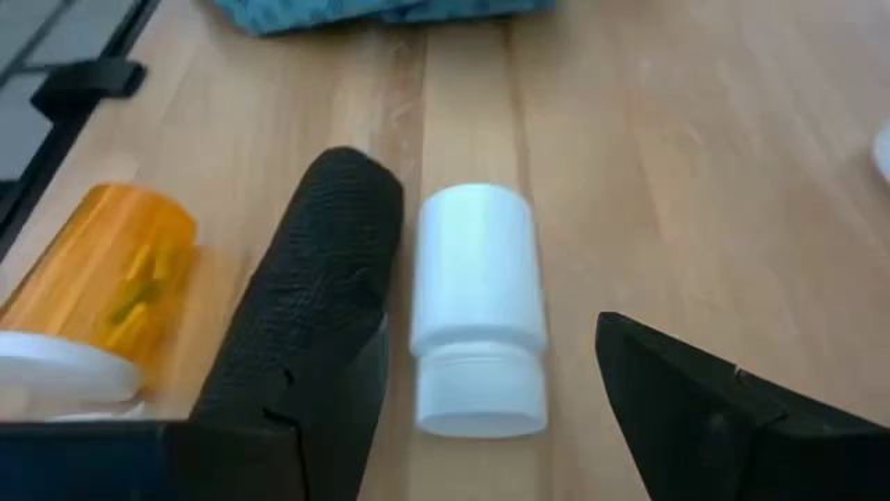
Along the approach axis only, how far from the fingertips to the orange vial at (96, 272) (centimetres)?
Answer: 4.0 centimetres
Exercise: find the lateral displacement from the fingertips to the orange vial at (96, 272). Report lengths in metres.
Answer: Left by 0.127 metres
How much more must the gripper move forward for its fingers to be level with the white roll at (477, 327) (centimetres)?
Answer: 0.6 centimetres
